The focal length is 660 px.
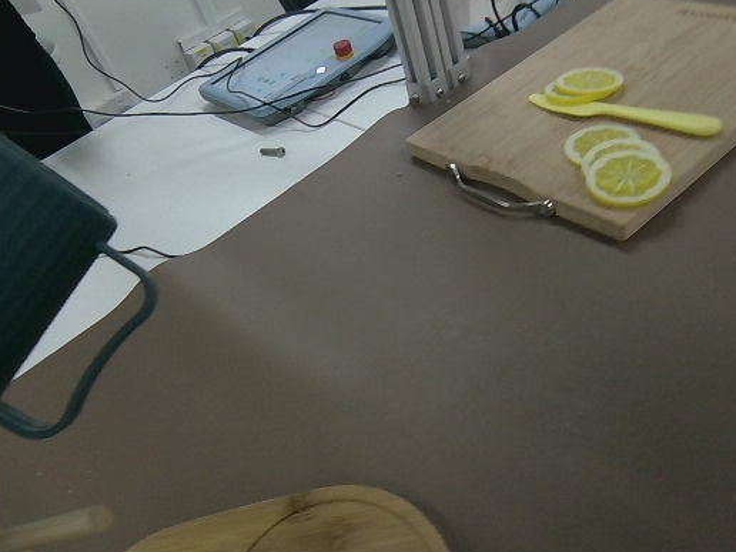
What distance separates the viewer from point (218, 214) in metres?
0.85

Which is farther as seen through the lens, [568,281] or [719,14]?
[719,14]

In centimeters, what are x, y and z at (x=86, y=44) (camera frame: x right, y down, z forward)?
(-94.5, -77.5, 225.4)

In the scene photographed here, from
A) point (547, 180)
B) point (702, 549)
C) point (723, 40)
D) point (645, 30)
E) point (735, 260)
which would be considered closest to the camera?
point (702, 549)

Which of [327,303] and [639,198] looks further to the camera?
[327,303]

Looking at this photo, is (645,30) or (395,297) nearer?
(395,297)

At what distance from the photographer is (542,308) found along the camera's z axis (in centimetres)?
44.2

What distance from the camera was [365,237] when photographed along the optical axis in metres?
0.56

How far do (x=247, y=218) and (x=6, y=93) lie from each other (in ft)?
3.24

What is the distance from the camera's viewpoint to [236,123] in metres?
1.04

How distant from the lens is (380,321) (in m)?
0.48

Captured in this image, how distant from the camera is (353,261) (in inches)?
21.14

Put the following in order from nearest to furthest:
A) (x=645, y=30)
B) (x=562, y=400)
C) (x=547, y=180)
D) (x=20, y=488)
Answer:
1. (x=562, y=400)
2. (x=20, y=488)
3. (x=547, y=180)
4. (x=645, y=30)

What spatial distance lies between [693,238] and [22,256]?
40.6 cm

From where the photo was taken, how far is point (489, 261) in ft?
1.61

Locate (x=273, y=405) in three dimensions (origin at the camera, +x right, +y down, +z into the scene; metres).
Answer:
(-0.064, 0.088, 0.447)

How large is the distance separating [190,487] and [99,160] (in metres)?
0.81

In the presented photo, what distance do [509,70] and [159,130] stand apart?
65.5 centimetres

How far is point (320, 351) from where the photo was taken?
47.2 centimetres

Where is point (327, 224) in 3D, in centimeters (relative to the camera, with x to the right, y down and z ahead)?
(-3.6, -4.5, 58.6)

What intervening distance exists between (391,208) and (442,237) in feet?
0.23

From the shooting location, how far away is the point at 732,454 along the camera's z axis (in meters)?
0.33

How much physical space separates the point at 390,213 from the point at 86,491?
315mm
